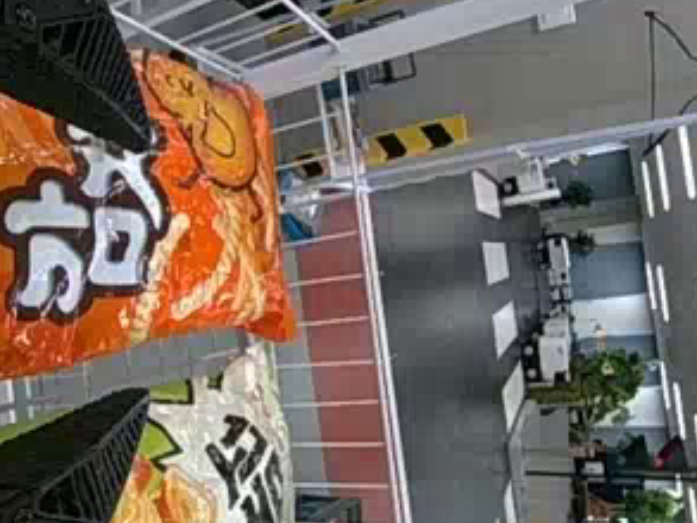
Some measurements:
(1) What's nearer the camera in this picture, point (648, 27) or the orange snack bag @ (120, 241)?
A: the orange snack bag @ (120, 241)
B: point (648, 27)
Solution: A: the orange snack bag @ (120, 241)
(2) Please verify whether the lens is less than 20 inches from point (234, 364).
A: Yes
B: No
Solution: A: Yes
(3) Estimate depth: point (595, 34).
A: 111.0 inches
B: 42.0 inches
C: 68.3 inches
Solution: C: 68.3 inches
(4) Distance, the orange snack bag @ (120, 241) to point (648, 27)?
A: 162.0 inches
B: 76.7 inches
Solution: B: 76.7 inches
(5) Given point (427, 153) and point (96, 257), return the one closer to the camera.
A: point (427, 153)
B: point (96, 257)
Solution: B: point (96, 257)
